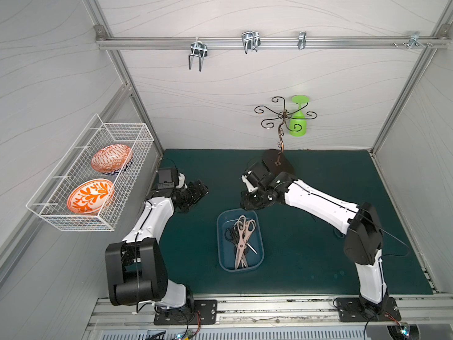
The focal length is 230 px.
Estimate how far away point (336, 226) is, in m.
0.537
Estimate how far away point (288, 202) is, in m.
0.607
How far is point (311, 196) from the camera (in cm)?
57.3
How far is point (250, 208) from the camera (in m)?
0.749
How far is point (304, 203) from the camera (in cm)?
57.5
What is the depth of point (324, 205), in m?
0.556
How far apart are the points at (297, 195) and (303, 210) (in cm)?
5.0
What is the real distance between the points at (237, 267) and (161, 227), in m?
0.379
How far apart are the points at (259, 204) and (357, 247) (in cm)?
35.5
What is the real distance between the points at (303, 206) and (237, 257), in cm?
39.9
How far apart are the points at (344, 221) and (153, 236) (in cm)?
42.0
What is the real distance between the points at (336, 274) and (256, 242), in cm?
31.8
